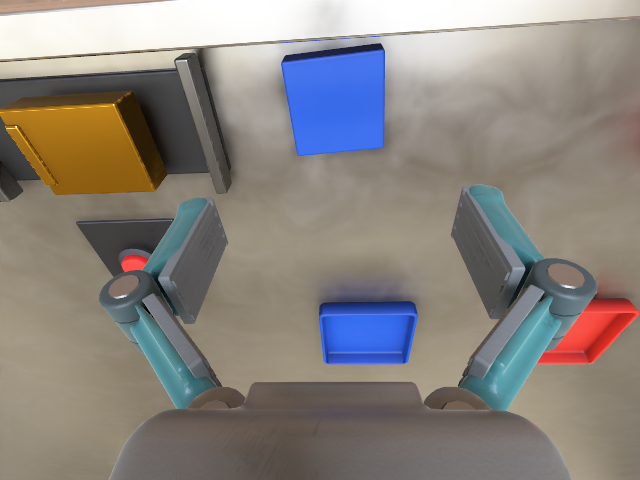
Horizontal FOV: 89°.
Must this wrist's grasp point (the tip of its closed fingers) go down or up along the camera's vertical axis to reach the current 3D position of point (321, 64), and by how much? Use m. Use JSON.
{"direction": "up", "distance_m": 0.101}

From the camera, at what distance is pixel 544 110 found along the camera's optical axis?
24.2cm

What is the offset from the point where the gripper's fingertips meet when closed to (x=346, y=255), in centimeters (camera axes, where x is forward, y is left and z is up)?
(20.9, -2.1, -2.7)

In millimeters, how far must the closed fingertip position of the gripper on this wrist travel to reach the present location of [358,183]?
159

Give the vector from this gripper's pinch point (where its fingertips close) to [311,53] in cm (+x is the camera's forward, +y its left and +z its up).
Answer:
(8.0, 1.2, 11.2)

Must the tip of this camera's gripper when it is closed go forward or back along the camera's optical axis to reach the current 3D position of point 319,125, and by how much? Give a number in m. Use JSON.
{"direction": "forward", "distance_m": 0.098}

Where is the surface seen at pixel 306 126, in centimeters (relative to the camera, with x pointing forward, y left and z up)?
(23.5, 1.0, 8.1)

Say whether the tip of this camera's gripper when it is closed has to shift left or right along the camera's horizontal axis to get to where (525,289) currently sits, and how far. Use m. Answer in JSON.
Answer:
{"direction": "right", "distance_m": 0.049}

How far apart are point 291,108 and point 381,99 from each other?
0.202 feet

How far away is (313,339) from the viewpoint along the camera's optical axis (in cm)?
45.2

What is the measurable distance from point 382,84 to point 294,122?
0.212ft

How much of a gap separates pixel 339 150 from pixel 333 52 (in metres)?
0.064

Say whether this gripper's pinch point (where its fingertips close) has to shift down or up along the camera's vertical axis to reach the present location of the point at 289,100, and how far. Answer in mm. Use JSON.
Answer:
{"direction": "up", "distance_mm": 85}

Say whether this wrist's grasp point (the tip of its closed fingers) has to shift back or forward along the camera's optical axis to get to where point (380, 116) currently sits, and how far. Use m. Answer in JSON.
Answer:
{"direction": "forward", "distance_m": 0.093}

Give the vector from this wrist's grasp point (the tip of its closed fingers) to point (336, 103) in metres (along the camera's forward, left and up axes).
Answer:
(0.088, -0.005, 0.083)

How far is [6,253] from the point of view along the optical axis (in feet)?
1.181

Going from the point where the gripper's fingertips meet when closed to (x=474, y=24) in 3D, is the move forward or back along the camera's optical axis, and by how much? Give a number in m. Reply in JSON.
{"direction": "forward", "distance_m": 0.047}

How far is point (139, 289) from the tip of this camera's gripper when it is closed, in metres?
0.076

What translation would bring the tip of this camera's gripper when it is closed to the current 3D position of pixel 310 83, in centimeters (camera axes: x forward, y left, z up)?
(8.0, 1.3, 9.3)

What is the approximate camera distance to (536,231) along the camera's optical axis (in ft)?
1.036
